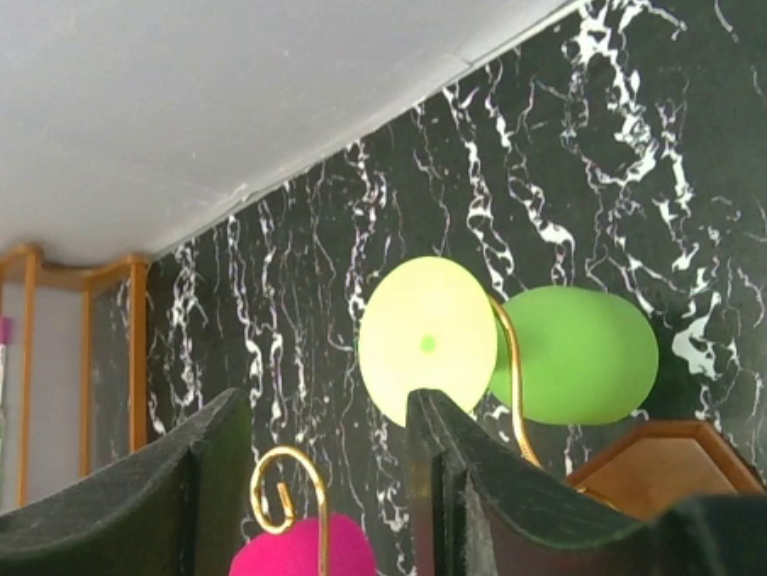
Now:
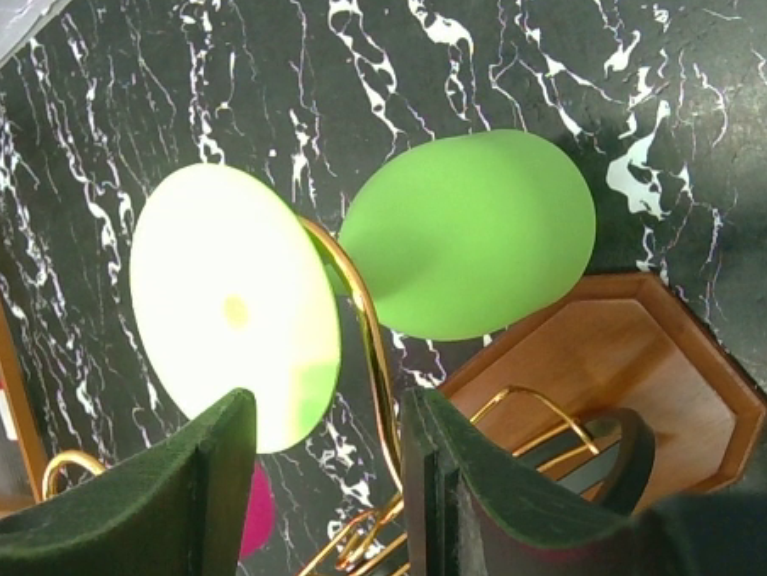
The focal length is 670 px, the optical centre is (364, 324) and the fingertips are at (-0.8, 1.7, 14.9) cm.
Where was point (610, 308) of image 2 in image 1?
[672, 445]
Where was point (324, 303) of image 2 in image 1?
[489, 340]
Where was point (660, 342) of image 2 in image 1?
[713, 475]
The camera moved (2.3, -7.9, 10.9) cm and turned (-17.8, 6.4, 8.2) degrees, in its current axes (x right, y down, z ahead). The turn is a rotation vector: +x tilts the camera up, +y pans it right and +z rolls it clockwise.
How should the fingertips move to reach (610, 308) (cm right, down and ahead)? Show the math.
Match in image 1: (672, 445)
Lens distortion: small
With the camera's turn undone = (672, 445) rotated by (17.8, -6.4, -8.2) degrees = (584, 197)
Shift in y = 197 - 308 = -111 px
Pixels from centre = 197 - 324 = -127 px
Depth = (focal length · move down - pixels from centre · move ahead) / shift = (670 · (-7.9) - (-127) · 10.9) / (-111) = (-5293 - (-1384.3)) / (-111) = -3908.7 / (-111) = 35.2 cm
Right of the camera = (x - centre x) · depth / focal length = (610 - 364) · 35.2 / 670 = 12.9 cm
Down from the camera = (y - centre y) · depth / focal length = (308 - 324) · 35.2 / 670 = -0.8 cm
Offset = (right, down, depth) - fingertips = (12.9, -0.8, 35.2) - (-0.8, 1.7, 14.9) = (13.7, -2.5, 20.3) cm
Would closing now pinch that exact spot? no
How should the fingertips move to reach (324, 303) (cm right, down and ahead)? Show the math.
Match in image 1: (489, 340)
Lens distortion: small
With the camera's turn undone = (489, 340) rotated by (17.8, -6.4, -8.2) degrees = (402, 115)
Shift in y = 115 - 303 = -188 px
Pixels from centre = 115 - 324 = -209 px
Depth = (focal length · move down - pixels from centre · move ahead) / shift = (670 · (-7.9) - (-209) · 10.9) / (-188) = (-5293 - (-2278.1)) / (-188) = -3014.9 / (-188) = 16.0 cm
Right of the camera = (x - centre x) · depth / focal length = (324 - 364) · 16.0 / 670 = -1.0 cm
Down from the camera = (y - centre y) · depth / focal length = (303 - 324) · 16.0 / 670 = -0.5 cm
Offset = (right, down, depth) - fingertips = (-1.0, -0.5, 16.0) - (-0.8, 1.7, 14.9) = (-0.2, -2.2, 1.1) cm
Would closing now pinch that exact spot? no
